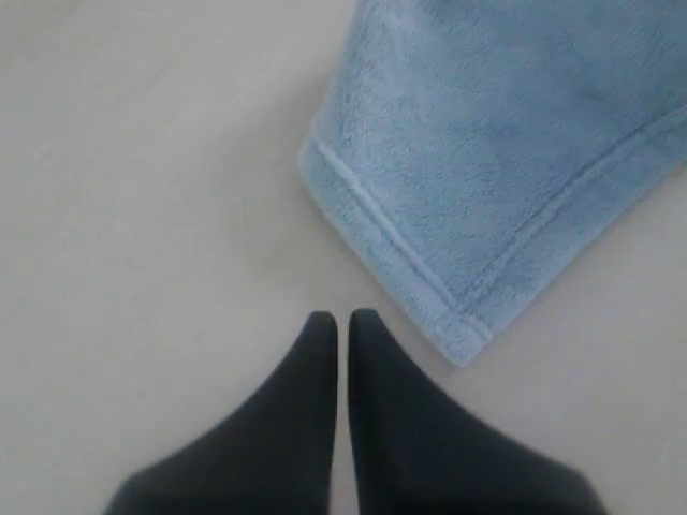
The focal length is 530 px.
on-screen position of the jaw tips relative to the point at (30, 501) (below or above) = above
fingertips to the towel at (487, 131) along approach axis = 6 inches
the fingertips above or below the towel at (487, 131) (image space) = below
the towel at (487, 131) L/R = right
